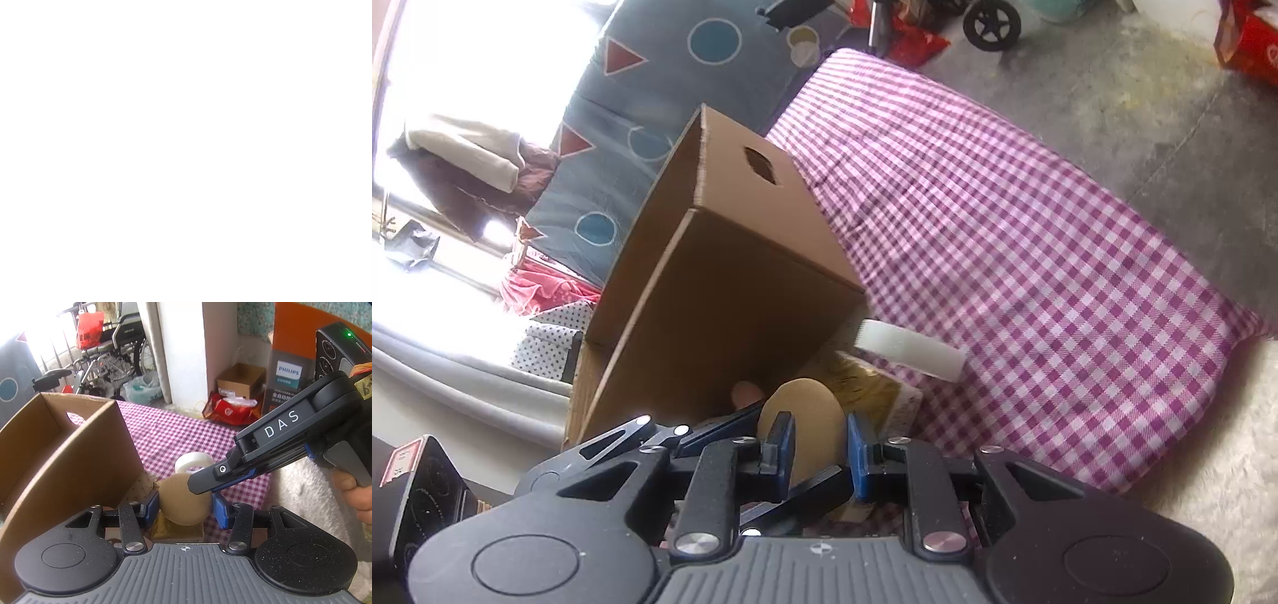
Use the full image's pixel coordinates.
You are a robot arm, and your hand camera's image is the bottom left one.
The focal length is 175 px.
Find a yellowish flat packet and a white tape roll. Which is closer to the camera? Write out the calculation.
Yellowish flat packet: pixel (179, 531), depth ≈ 13.8 cm
White tape roll: pixel (193, 462), depth ≈ 19.2 cm
Depths: 13.8 < 19.2
Answer: yellowish flat packet
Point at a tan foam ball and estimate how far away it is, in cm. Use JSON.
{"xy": [185, 499], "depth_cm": 12.9}
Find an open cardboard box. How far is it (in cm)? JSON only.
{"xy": [69, 450], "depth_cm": 12.7}
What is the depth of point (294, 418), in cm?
7.0
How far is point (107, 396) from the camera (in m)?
1.36
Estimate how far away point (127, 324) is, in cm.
83.8
